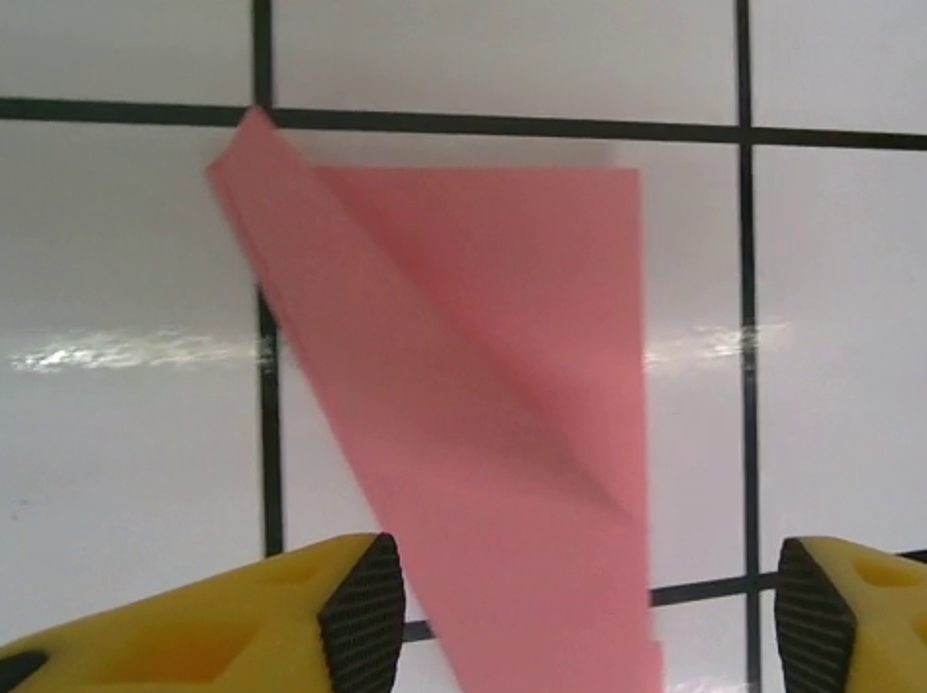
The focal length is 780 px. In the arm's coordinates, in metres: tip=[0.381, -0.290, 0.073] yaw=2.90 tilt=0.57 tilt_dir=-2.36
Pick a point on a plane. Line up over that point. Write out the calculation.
Plane: at (485, 402)
Where the gripper would land: (485, 465)
Error right in the picture ≈ 0.000 m
Error up in the picture ≈ 0.013 m
Picture right, in the arm's axes = (cos(yaw), sin(yaw)) = (cos(2.90), sin(2.90)) = (-0.971, 0.239)
Picture up, in the arm's axes = (-sin(yaw), cos(yaw)) = (-0.239, -0.971)
Move = error right × picture right + error up × picture up = 0.000 × (-0.971, 0.239) + 0.013 × (-0.239, -0.971) = (-0.003, -0.013) m
New position = tip + move = (0.381, -0.290) + (-0.003, -0.013) = (0.378, -0.303) m
Distance to move = √((-0.003)² + (-0.013)²) = 0.013 m
Lined up to begin with (within 0.02 m)? 0.013 < 0.02, so yes
